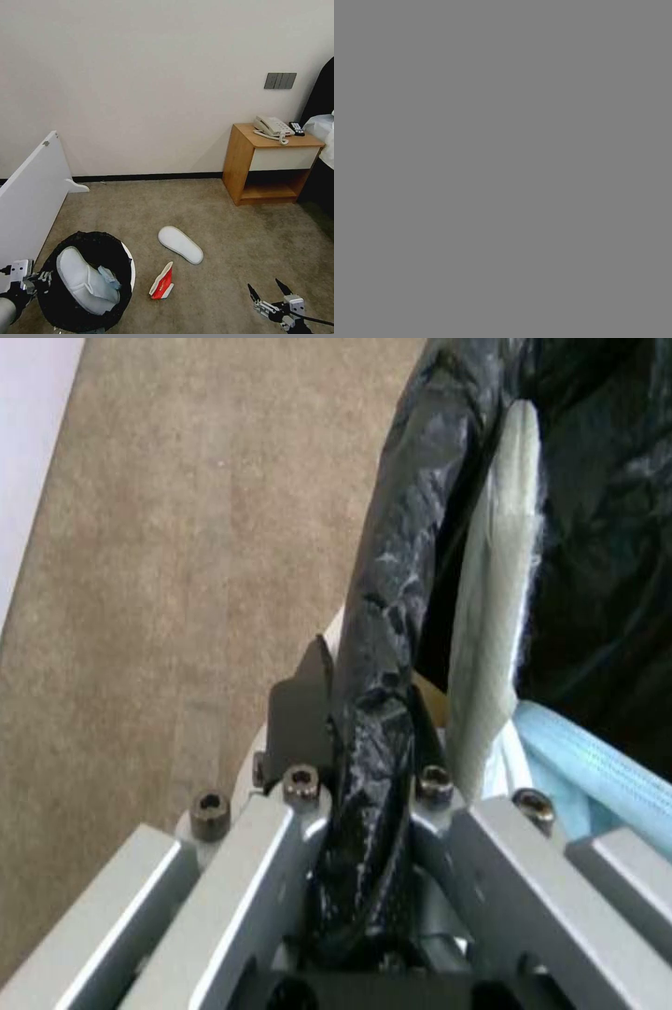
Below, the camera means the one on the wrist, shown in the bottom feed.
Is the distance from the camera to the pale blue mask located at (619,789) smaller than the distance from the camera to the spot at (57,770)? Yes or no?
yes
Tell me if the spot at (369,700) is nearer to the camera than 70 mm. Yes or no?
no
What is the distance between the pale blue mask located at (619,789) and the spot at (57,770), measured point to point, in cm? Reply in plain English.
Between the pale blue mask located at (619,789) and the spot at (57,770), the distance is 46 cm.
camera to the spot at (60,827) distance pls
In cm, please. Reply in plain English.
The distance between the lens and the spot at (60,827) is 41 cm.
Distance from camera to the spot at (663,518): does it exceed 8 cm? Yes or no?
yes
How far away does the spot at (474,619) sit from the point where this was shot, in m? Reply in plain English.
The camera sees the spot at (474,619) at a depth of 0.14 m.
